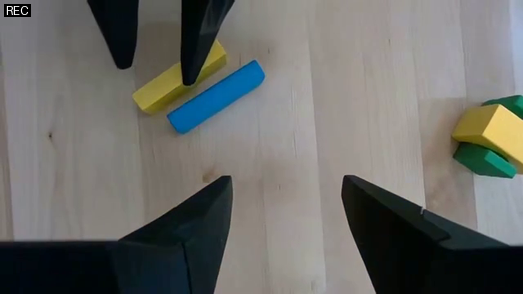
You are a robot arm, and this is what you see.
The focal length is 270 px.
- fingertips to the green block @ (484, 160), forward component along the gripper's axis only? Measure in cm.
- 9 centimeters
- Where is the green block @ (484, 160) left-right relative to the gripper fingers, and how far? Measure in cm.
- 17 centimeters right
